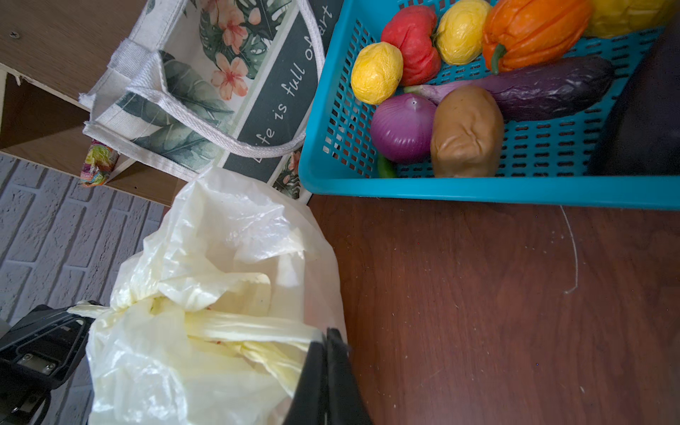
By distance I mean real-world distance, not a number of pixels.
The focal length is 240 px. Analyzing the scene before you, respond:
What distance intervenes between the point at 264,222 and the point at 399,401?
20.6 centimetres

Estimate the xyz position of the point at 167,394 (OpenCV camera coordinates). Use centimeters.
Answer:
(-6.5, 7.3, 9.9)

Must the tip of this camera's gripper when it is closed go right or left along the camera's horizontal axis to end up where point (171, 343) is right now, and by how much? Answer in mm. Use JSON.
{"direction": "left", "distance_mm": 68}

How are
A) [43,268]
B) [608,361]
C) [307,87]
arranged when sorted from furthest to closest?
[43,268]
[307,87]
[608,361]

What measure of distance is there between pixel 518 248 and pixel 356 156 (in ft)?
0.572

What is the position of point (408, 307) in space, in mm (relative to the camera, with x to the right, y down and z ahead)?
(83, 95, 240)

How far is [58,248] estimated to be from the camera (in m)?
0.594

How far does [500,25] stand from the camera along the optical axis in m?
0.202

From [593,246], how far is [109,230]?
3.135ft

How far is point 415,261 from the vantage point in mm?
249

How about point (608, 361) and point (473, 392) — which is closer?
point (608, 361)

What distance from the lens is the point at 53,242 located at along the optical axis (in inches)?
23.12

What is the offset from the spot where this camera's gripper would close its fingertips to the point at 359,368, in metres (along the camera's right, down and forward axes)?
(0.036, 0.109, 0.156)

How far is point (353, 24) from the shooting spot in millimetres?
280

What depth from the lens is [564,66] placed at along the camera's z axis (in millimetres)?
180

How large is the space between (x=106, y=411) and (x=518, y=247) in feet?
0.935

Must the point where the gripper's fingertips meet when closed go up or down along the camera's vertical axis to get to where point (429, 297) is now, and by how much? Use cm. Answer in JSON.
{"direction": "down", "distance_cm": 3.2}

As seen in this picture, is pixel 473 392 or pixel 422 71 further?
pixel 422 71

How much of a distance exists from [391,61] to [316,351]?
0.253 m

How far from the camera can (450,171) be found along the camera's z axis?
201 mm

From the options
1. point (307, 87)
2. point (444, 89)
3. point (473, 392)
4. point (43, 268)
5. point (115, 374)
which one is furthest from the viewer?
point (43, 268)

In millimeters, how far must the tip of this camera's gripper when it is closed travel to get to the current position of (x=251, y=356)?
35

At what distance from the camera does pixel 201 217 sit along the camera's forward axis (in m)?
0.141

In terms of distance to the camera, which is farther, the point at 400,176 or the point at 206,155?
the point at 400,176

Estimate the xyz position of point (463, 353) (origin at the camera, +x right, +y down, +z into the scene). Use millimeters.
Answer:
(118, 117, 204)

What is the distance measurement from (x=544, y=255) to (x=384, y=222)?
142 millimetres

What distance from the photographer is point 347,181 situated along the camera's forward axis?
19.9cm
